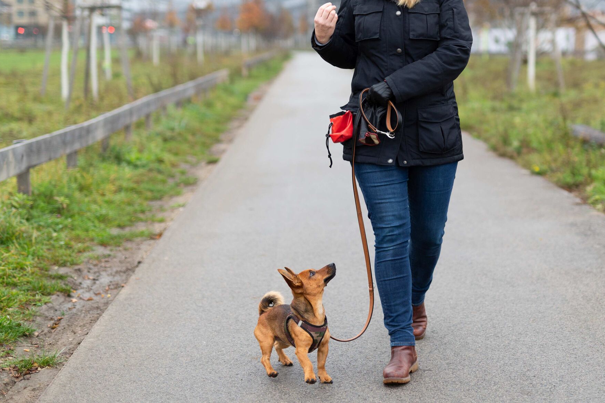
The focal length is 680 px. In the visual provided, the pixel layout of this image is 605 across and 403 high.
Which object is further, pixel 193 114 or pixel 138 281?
pixel 193 114

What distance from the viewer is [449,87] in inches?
137

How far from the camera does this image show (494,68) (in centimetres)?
2555

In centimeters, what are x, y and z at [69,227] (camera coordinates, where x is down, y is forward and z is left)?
(23, 620, 212)

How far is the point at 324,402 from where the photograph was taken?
3194mm

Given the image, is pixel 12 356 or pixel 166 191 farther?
pixel 166 191

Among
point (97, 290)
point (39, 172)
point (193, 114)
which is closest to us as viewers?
point (97, 290)

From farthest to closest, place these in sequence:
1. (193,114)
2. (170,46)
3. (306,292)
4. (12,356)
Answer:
(170,46) → (193,114) → (12,356) → (306,292)

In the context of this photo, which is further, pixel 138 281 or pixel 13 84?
pixel 13 84

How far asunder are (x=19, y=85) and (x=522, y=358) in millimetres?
15483

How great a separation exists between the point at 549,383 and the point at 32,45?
2407 inches

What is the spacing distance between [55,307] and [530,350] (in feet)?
9.93

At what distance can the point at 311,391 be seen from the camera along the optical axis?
332 centimetres

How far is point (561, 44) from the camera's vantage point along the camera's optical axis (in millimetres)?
46301

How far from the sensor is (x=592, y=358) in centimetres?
358

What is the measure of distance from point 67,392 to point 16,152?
3.33 meters

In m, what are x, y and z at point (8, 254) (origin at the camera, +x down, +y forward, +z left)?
(0.39, 5.03, 2.17)

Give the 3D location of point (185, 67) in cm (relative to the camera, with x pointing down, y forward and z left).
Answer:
(-486, 2470, 423)

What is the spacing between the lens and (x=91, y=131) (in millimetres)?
8177

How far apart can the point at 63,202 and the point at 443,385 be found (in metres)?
4.45

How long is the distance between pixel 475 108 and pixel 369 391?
39.6ft

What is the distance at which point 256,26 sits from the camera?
55600 mm

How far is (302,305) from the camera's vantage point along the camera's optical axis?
3.19 m
